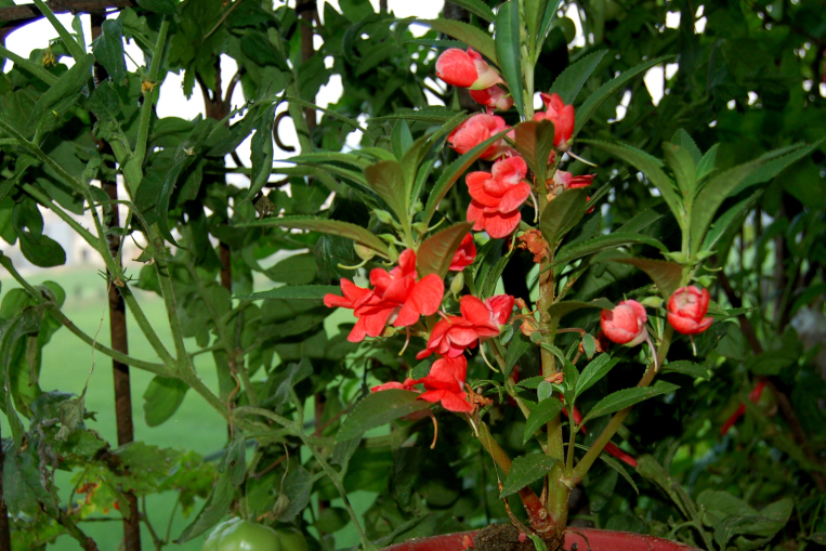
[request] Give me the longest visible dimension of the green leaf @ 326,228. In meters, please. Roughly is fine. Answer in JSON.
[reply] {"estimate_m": 0.09}
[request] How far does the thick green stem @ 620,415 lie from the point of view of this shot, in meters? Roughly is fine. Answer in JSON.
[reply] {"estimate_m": 0.62}
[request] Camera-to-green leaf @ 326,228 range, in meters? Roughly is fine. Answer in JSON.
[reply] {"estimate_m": 0.57}
